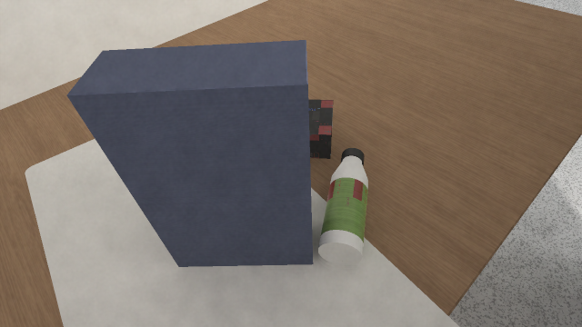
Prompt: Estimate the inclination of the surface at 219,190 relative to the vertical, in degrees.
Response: 0°

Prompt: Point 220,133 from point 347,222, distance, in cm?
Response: 18.3 centimetres

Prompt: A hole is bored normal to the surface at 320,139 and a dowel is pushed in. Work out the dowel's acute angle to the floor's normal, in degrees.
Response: 89°

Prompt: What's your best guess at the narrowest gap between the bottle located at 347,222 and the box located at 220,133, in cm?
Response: 0.6 centimetres

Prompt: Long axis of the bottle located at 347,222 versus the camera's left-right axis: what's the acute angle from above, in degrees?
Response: 77°

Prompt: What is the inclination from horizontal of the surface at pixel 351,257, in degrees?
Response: 90°

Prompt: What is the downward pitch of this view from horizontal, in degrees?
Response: 46°

